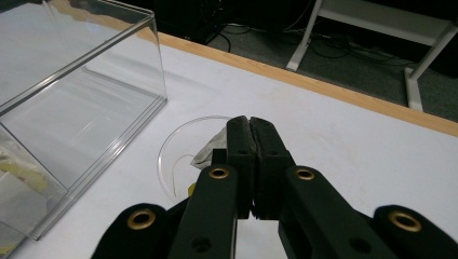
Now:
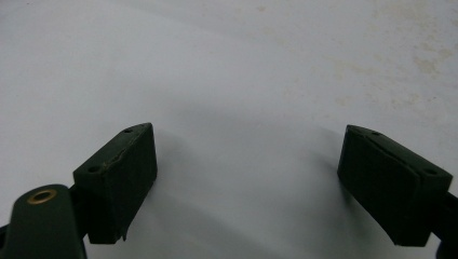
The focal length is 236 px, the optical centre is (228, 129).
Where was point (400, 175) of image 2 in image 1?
on the gripper
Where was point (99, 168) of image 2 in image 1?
on the gripper
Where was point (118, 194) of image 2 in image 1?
on the gripper
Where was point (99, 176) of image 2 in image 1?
on the gripper
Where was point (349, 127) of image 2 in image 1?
on the gripper
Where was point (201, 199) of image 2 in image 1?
out of view
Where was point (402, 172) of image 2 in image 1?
on the gripper
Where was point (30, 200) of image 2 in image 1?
on the gripper
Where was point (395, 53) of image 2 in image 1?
out of view
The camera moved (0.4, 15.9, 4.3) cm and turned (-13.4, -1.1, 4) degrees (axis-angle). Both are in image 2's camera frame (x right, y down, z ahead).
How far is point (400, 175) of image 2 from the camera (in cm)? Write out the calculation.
Same point in image 1: it moves with the camera, so can't triangulate
Depth ≈ 6.5 cm
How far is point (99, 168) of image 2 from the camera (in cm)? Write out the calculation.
Same point in image 1: it moves with the camera, so can't triangulate
Depth ≈ 6.1 cm
